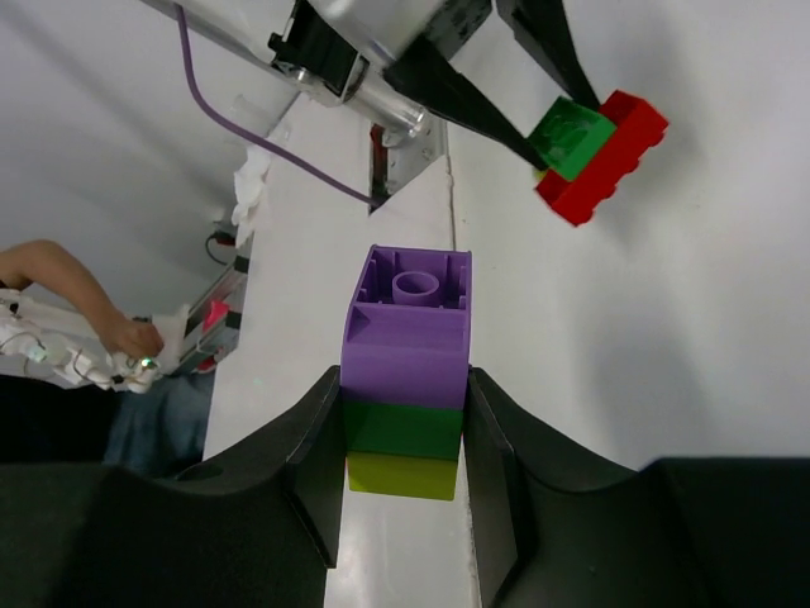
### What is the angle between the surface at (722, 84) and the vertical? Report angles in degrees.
90

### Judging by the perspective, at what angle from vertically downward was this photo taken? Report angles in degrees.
56

